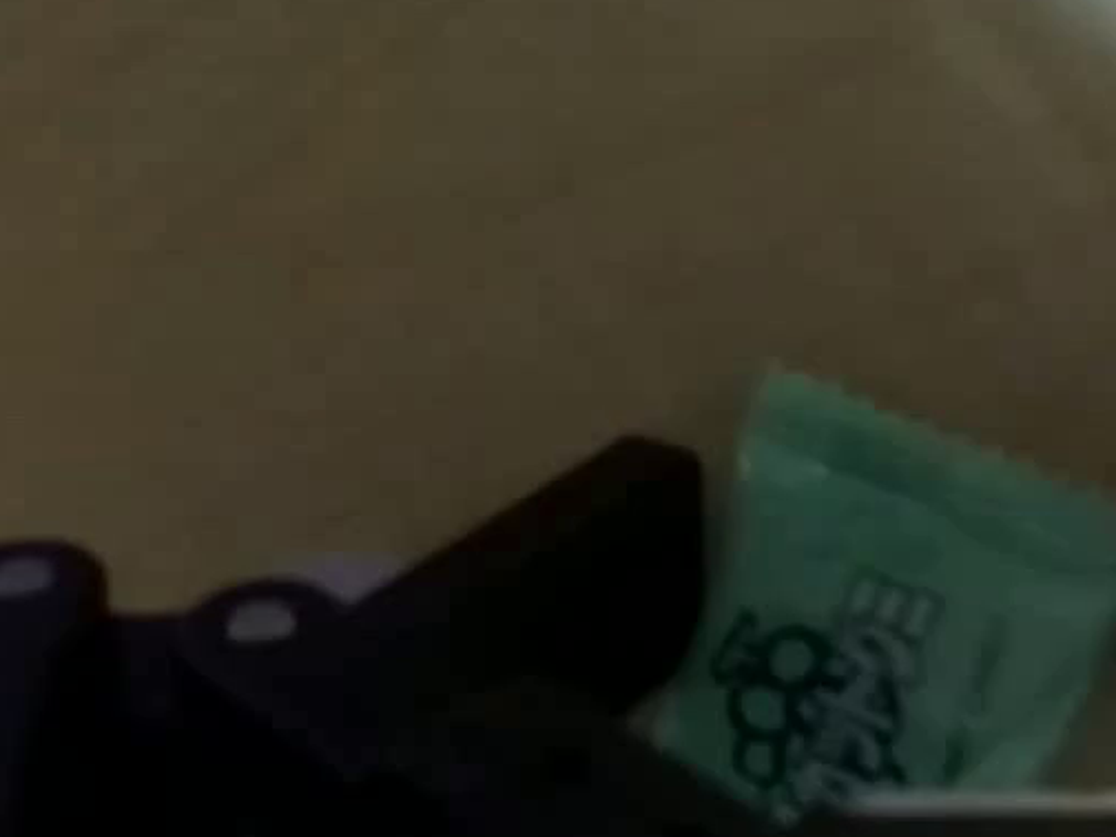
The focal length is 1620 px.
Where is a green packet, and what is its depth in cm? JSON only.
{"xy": [931, 576], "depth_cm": 14.4}
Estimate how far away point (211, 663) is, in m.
0.109
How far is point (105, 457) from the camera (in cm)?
16.2
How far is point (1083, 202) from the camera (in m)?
0.150
